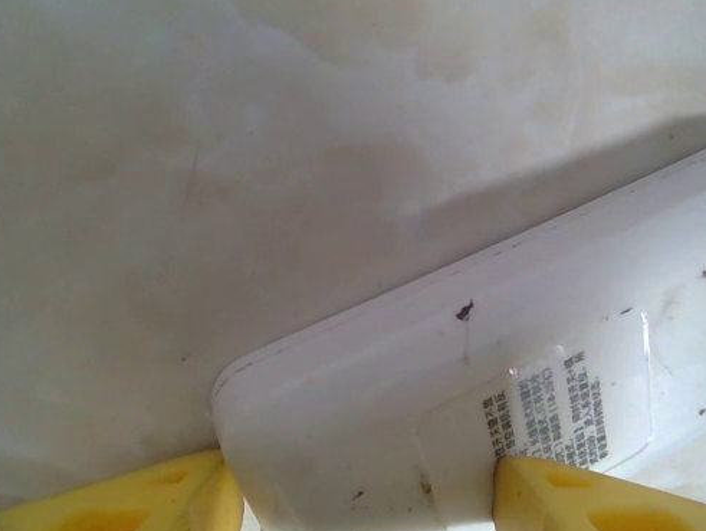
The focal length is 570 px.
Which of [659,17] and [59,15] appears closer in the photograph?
[59,15]

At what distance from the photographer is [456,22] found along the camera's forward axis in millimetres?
81

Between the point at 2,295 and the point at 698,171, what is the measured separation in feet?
0.357

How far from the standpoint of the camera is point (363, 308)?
0.293 feet

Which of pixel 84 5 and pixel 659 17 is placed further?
pixel 659 17

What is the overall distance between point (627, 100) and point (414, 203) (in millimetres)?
43

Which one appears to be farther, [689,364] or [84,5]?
[689,364]

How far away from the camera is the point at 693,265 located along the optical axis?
0.089 metres

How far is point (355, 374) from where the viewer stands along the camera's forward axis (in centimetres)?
7.8

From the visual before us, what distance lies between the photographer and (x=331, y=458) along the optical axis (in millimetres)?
78

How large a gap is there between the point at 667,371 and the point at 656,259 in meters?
0.022

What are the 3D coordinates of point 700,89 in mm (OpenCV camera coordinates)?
(63, -32, 100)

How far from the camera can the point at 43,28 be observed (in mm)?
65

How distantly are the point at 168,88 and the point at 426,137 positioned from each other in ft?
0.122

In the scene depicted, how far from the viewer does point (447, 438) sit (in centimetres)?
8.3

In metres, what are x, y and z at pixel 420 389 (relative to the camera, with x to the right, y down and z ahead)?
(0.010, 0.017, 0.080)

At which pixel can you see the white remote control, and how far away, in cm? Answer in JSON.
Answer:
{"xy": [488, 393], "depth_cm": 8.3}

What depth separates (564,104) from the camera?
0.092 m
